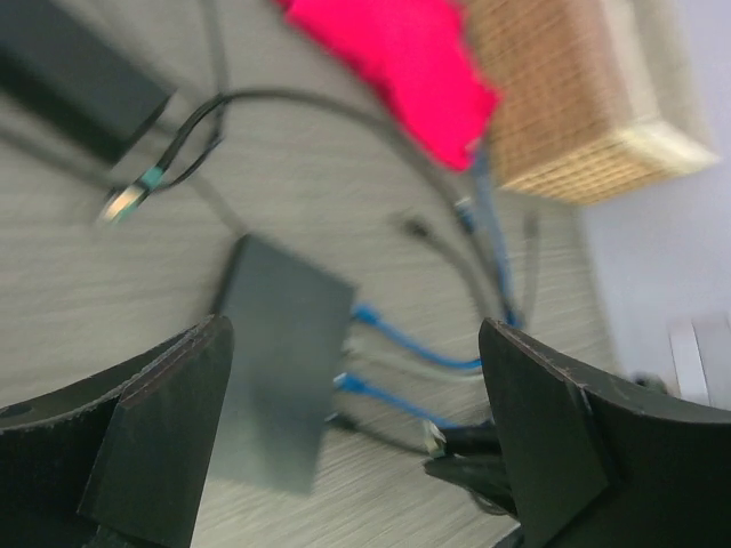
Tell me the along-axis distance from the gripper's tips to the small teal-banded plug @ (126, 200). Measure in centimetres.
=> 14.0 cm
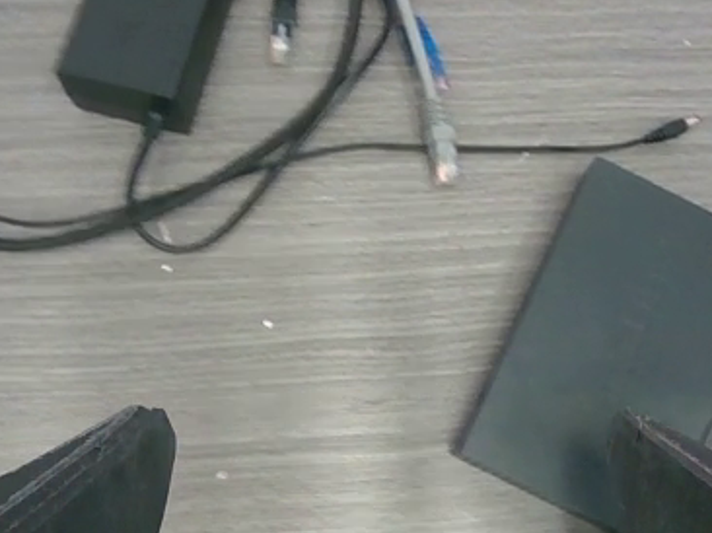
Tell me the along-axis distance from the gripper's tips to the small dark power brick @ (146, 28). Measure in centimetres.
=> 25.1 cm
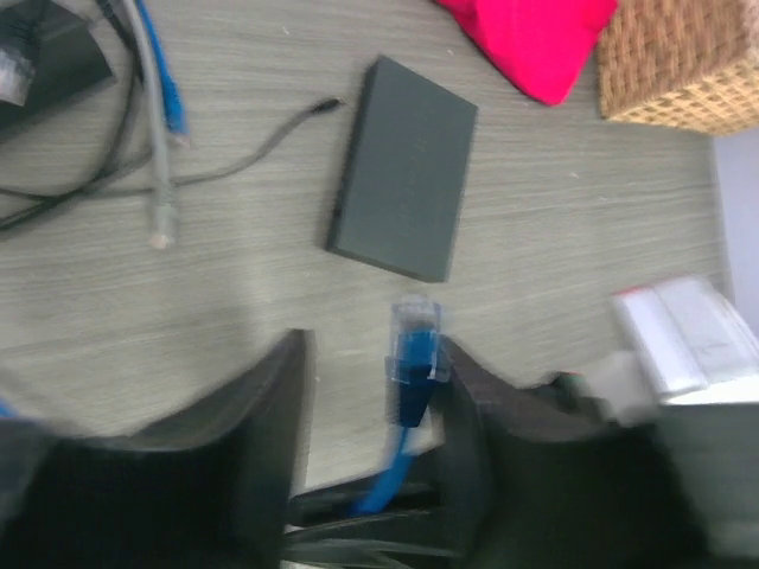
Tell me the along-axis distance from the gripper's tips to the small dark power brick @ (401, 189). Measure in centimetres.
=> 20.9 cm
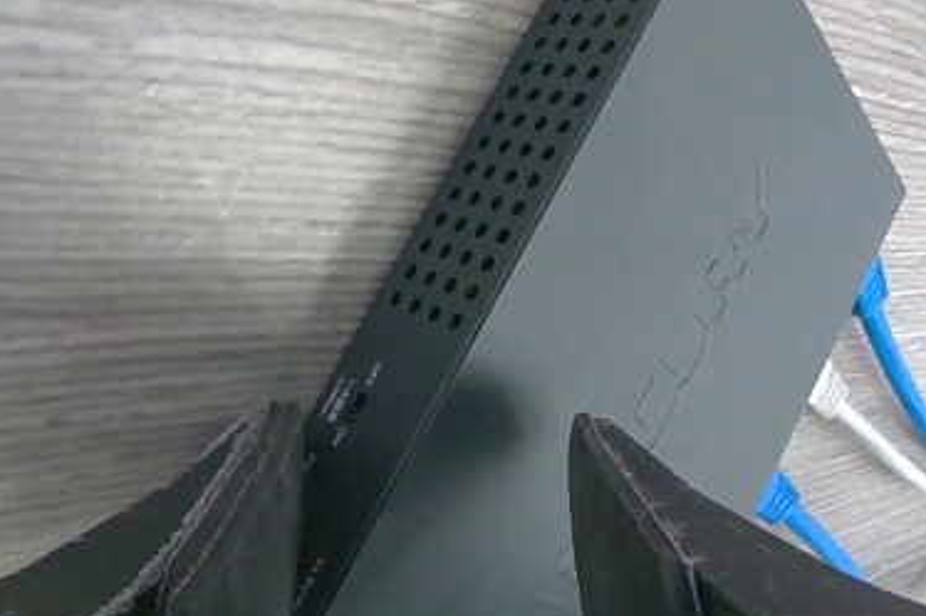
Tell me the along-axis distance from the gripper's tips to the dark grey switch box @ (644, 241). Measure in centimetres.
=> 2.8 cm
